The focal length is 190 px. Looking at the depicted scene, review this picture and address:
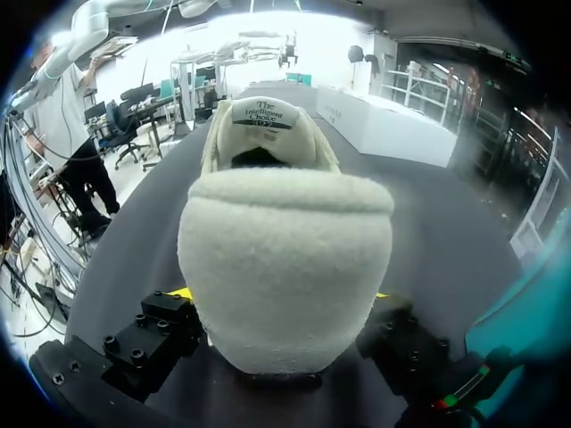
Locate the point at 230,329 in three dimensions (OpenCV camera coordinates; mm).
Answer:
(-17, 40, 56)

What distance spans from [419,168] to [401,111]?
123 mm

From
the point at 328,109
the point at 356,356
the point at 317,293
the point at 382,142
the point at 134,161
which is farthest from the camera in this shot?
the point at 134,161

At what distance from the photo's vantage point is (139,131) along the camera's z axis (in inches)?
67.89

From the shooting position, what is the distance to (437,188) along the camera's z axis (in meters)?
0.255

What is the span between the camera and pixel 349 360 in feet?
0.304

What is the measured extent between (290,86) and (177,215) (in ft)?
5.964

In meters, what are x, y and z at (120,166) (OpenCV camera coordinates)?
(-2.426, -0.765, 2.039)

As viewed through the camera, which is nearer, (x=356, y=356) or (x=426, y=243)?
(x=356, y=356)

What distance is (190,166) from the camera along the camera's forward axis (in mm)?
279

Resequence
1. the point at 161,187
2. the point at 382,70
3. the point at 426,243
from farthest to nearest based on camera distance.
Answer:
1. the point at 382,70
2. the point at 161,187
3. the point at 426,243

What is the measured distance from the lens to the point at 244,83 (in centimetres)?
340.0

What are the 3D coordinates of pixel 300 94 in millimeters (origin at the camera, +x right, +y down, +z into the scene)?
(132, -797, 1039)

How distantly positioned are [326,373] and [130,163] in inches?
121.33

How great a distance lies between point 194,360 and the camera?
0.090 meters

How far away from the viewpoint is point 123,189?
5.119 ft

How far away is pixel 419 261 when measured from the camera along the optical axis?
14.9 centimetres

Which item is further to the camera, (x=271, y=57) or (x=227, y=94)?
(x=227, y=94)

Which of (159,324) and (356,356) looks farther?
(356,356)

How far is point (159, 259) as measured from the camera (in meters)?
0.149

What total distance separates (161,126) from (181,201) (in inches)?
181.18

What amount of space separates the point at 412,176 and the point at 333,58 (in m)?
4.726

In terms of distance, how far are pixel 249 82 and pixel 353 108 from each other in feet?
13.815
